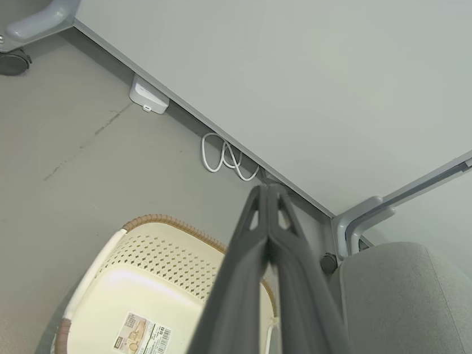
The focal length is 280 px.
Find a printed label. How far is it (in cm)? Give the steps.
Position in the image: (143, 336)
Endpoints: (120, 330), (166, 349)
Size in the image = sqrt((166 - 120)^2 + (349 - 330)^2) = 50 px
Actual size: about 8.1 cm
Distance from the camera = focal length * actual size / size in the image = 280 * 8.1 / 50 = 45.4 cm
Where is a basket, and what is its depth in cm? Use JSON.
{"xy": [133, 310], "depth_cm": 44.5}
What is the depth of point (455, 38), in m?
0.560
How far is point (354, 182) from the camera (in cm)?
84.9
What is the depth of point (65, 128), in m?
0.539
